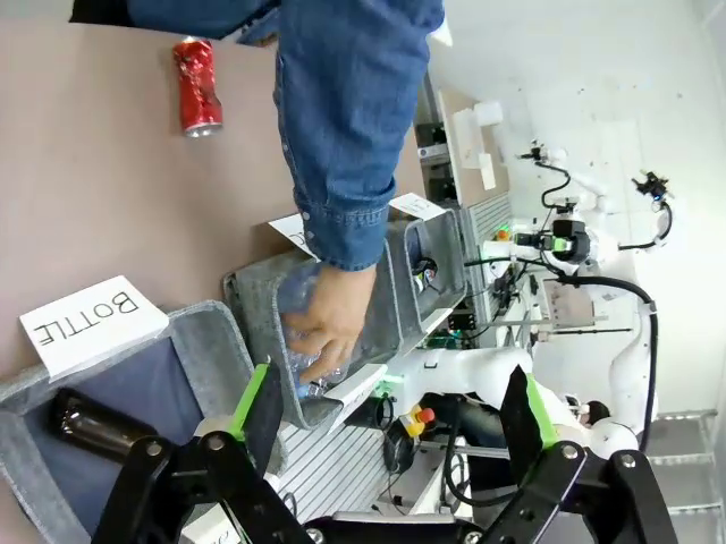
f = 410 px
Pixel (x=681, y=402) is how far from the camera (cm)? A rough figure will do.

285 cm

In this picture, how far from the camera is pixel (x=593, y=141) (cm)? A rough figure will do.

282 cm

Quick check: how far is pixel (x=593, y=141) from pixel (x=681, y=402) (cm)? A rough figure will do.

248 cm

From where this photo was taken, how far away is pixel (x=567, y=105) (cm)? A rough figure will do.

286 cm

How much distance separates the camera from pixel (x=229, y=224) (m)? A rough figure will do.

0.54 m

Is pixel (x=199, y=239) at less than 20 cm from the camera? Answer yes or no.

no

